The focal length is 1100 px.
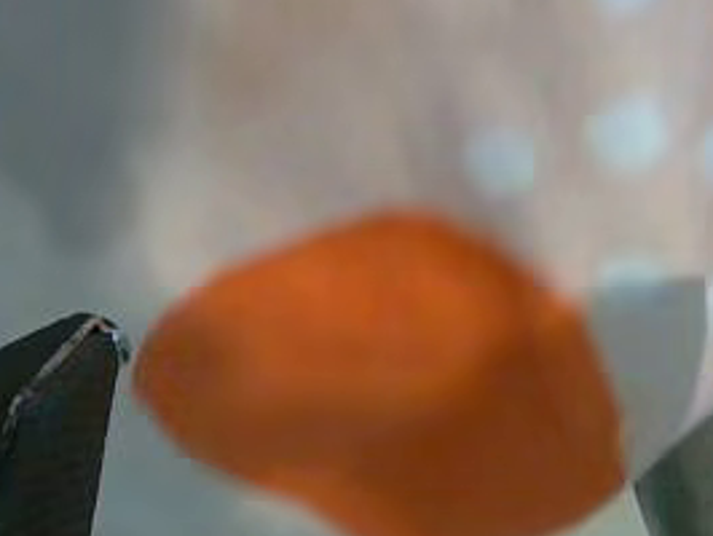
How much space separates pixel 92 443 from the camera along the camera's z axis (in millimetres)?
105

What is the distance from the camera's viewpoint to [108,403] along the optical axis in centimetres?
11.4

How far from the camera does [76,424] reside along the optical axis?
0.324ft

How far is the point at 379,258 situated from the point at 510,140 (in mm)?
20

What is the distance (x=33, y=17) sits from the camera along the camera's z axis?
0.372ft

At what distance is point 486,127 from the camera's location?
0.122 m

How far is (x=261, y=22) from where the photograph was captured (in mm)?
116

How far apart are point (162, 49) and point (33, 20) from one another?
0.013 m

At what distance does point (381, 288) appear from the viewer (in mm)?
128

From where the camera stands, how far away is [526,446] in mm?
158

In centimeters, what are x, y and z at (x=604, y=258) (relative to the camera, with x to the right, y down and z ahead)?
(2.9, -0.1, 13.0)

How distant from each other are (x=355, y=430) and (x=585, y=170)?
0.168ft

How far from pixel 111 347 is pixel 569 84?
5.7 cm

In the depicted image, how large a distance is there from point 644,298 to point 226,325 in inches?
2.10

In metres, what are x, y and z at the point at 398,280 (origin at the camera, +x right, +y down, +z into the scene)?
(0.005, 0.001, 0.127)

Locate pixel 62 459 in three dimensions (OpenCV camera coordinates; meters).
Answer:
(-0.025, 0.016, 0.095)

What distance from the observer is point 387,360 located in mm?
139
